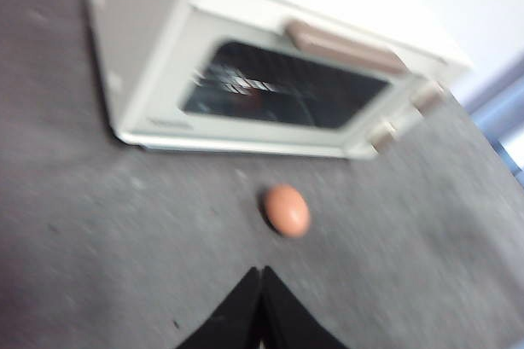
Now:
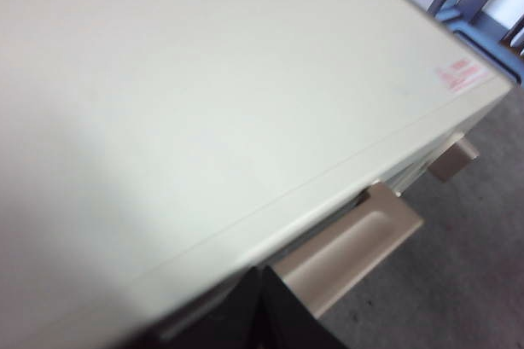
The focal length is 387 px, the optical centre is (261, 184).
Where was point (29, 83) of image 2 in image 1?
out of view
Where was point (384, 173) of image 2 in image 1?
[395, 43]
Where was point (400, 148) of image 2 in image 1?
[406, 38]
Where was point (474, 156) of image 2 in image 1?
[443, 97]
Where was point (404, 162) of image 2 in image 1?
[405, 50]
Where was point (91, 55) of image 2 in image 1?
out of view
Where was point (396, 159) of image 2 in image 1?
[403, 40]
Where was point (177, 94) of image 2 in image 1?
out of view
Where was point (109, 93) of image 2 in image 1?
out of view
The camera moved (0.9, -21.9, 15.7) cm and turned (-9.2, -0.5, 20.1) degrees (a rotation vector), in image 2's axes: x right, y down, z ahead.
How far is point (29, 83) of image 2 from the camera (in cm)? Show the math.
Match in image 1: out of view, so can't triangulate
Depth by eye: about 15.4 cm
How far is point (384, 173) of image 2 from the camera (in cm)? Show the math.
Match in image 1: (395, 43)
Lens distortion: small
With the camera's turn undone = (395, 43) rotated by (9.2, 0.5, -20.1) degrees = (337, -75)
Parallax in y = -75 - 173 = -248 px
Pixels from centre = -75 - 184 = -259 px
Depth = (focal length * move down - pixels from centre * move ahead) / parallax = (387 * (-21.9) - (-259) * 15.7) / (-248) = (-8475.3 - (-4066.3)) / (-248) = -4409 / (-248) = 17.8 cm
